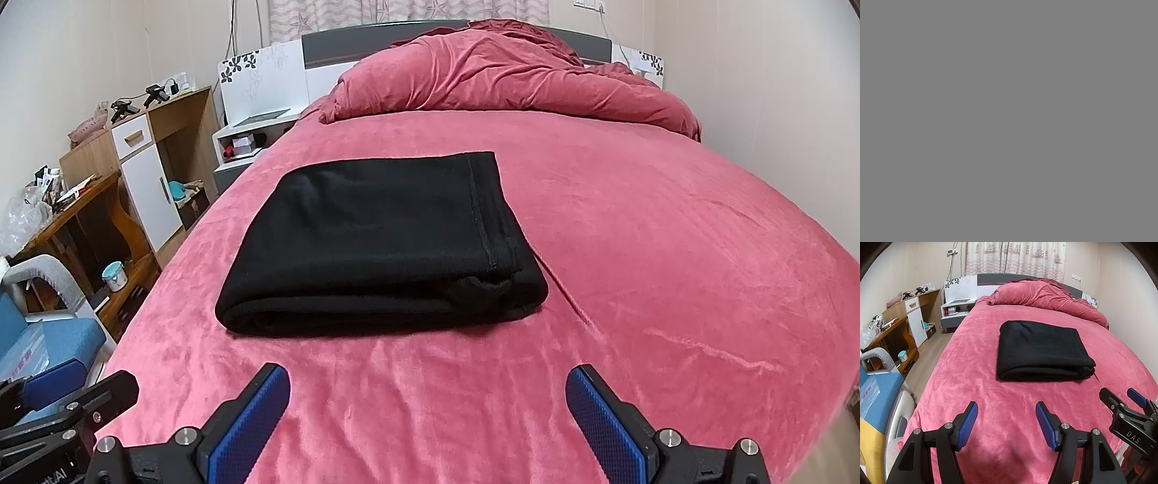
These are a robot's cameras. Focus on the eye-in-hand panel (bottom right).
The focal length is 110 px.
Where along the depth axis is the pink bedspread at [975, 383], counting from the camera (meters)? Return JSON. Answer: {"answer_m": 0.275}
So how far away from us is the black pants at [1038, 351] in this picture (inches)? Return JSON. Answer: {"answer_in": 10.5}
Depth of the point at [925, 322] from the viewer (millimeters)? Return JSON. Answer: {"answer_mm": 1308}
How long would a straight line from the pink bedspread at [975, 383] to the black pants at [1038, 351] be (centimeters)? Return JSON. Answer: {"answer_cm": 17.4}
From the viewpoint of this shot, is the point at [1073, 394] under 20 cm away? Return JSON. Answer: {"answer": false}
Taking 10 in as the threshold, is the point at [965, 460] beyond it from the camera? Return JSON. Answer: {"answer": false}
